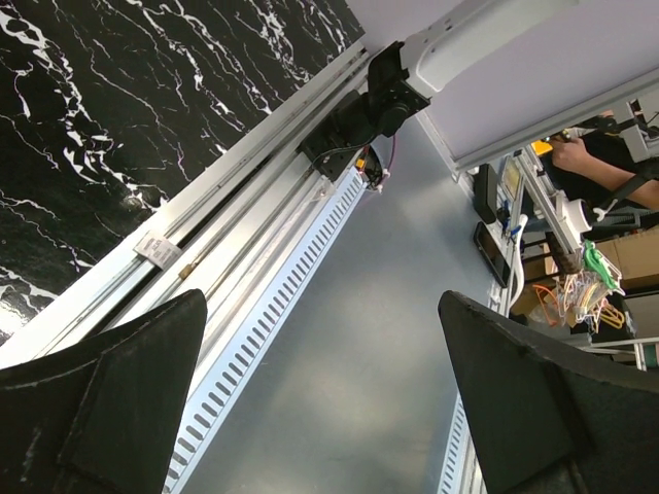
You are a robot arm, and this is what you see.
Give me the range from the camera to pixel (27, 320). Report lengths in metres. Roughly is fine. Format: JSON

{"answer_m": 0.28}

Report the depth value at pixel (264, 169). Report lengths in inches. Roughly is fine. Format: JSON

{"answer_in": 19}

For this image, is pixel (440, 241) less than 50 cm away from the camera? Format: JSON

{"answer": false}

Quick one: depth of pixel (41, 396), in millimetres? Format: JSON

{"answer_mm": 64}

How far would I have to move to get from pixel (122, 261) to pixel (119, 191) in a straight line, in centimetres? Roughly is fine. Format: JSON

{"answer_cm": 6}

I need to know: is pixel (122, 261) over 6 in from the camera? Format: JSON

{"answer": true}

